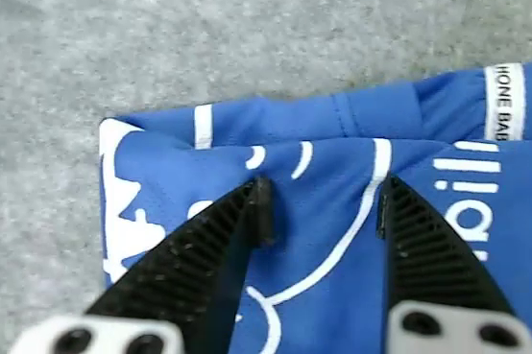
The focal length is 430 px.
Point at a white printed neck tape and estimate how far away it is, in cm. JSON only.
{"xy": [504, 99], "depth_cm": 13.3}
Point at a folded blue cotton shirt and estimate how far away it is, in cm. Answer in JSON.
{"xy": [451, 209], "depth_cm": 12.8}
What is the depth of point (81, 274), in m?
0.14
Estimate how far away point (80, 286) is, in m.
0.14
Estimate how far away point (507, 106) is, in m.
0.13
